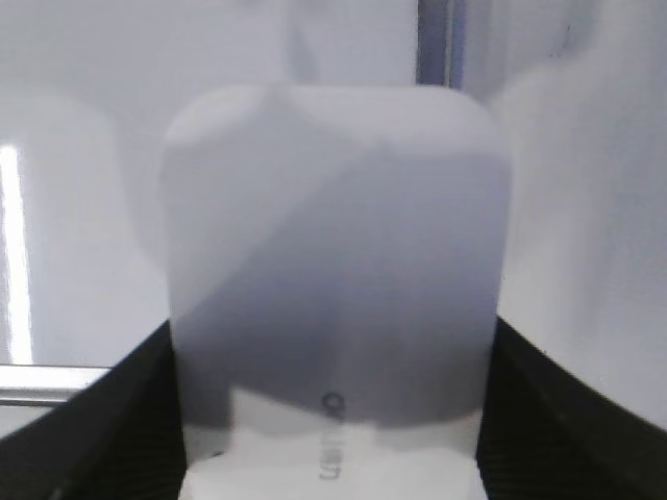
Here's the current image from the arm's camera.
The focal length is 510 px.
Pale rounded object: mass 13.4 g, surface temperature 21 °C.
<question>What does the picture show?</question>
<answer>A large, smooth, pale grey-white object with rounded corners fills the middle of the view, in front of pale, shiny surfaces.</answer>
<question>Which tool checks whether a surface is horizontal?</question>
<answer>A spirit level</answer>
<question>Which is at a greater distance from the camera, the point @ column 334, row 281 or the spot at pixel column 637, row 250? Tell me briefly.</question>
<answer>The spot at pixel column 637, row 250 is deeper.</answer>
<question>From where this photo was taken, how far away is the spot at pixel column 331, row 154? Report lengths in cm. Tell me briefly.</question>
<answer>Close to 8.9 centimeters.</answer>
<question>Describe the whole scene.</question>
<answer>A smooth, pale object with rounded upper corners takes up the centre, with a small dark ring-shaped mark near its bottom. Behind it are pale, glossy surfaces with a dark vertical strip at the top and a shiny horizontal strip at the left. Dark shapes angle in at the lower left and lower right.</answer>
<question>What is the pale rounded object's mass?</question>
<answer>13.4 g</answer>
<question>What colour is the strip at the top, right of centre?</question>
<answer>It is a dark bluish grey.</answer>
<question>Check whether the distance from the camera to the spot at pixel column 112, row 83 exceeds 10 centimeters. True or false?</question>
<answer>True</answer>
